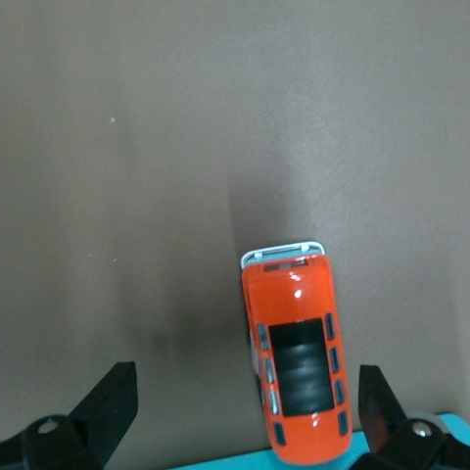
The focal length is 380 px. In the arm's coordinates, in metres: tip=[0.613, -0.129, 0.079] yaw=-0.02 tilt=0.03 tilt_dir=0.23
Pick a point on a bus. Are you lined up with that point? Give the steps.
Bus: at (297, 367)
Where the gripper would land: (253, 345)
Error right in the picture ≈ 0.022 m
Error up in the picture ≈ -0.010 m
Picture right, in the arm's axes = (cos(yaw), sin(yaw)) = (cos(-0.02), sin(-0.02)) = (1.000, -0.020)
Picture up, in the arm's axes = (-sin(yaw), cos(yaw)) = (0.020, 1.000)
Move = error right × picture right + error up × picture up = 0.022 × (1.000, -0.020) + (-0.010) × (0.020, 1.000) = (0.022, -0.010) m
New position = tip + move = (0.613, -0.129) + (0.022, -0.010) = (0.635, -0.139) m
Distance to move = √(0.022² + (-0.010)²) = 0.024 m
Lined up (within 0.02 m)? 0.024 ≥ 0.02, so no
